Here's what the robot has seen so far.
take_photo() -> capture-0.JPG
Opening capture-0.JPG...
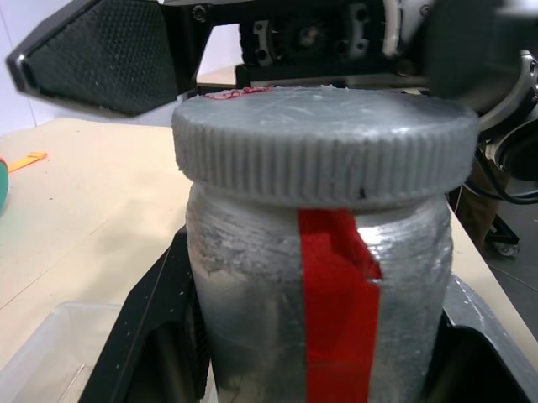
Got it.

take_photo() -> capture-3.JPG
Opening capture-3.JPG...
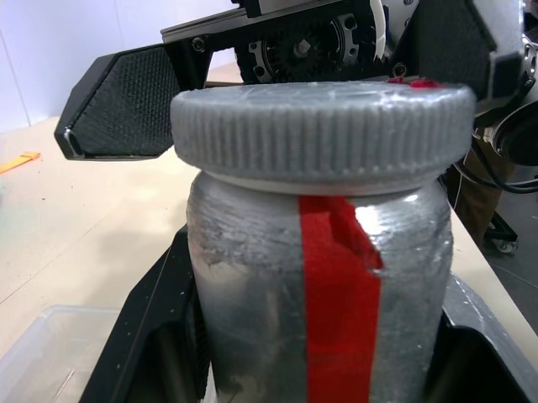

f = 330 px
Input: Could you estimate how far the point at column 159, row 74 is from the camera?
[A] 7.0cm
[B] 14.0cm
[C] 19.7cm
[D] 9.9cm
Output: [D]
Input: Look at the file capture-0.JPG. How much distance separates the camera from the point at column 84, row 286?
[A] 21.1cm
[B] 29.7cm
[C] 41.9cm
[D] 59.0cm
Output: [B]
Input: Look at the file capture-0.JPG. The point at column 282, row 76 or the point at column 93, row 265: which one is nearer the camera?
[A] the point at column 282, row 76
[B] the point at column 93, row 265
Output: [A]
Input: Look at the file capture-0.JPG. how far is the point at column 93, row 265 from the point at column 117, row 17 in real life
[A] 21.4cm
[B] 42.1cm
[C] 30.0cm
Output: [C]
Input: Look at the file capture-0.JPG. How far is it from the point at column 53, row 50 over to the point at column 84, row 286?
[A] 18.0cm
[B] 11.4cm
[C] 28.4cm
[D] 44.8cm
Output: [C]
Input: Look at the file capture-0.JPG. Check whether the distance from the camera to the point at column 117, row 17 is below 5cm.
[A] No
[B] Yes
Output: [A]
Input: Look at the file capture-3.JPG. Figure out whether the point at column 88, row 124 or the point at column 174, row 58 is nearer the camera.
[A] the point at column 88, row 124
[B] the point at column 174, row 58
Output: [A]
